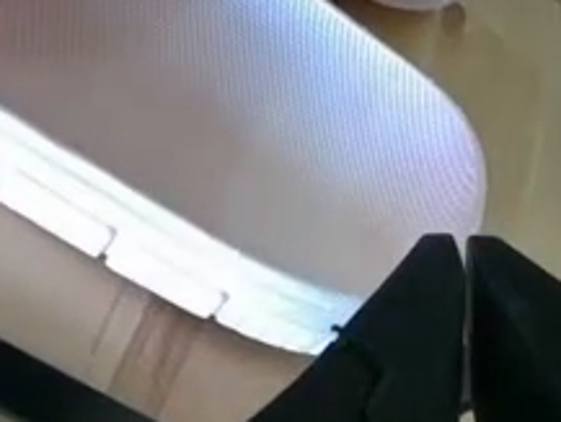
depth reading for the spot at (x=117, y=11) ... 7.2 inches
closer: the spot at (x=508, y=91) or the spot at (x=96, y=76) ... the spot at (x=96, y=76)
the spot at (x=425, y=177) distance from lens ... 7.7 inches
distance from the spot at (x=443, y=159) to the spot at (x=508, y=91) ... 3.8 inches
